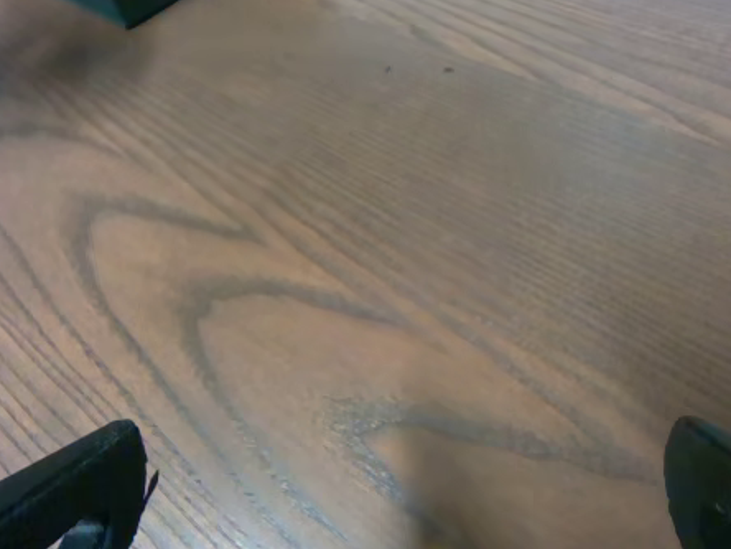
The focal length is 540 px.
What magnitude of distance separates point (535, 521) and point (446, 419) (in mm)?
46

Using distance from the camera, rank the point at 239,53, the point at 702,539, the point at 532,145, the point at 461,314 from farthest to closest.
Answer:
the point at 239,53 → the point at 532,145 → the point at 461,314 → the point at 702,539

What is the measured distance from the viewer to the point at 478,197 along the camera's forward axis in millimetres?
262

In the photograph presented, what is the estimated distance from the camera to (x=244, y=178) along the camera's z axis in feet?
0.949

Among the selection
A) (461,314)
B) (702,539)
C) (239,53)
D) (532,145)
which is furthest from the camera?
(239,53)

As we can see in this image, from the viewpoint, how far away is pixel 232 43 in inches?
14.35

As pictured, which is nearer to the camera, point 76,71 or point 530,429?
point 530,429

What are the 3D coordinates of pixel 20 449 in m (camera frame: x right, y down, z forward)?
(-0.136, 0.069, 0.219)

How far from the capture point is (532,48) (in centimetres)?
32.4

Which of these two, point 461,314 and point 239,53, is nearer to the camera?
point 461,314

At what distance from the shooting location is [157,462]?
20.9 cm

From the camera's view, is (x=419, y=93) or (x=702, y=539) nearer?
(x=702, y=539)

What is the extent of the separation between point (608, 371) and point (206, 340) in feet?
0.549

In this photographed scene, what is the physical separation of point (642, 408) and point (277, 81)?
272mm

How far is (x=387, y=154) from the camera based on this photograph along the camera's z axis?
0.287 metres

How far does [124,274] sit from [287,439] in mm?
120

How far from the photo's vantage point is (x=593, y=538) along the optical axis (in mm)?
174

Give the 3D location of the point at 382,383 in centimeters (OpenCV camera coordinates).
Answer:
(0.7, 4.3, 21.5)

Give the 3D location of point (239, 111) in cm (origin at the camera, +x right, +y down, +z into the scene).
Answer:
(-7.5, -9.8, 32.3)

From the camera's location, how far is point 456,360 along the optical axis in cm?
21.6

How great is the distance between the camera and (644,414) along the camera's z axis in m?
0.193

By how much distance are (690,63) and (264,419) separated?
305 mm

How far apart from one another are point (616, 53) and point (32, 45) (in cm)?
40.2
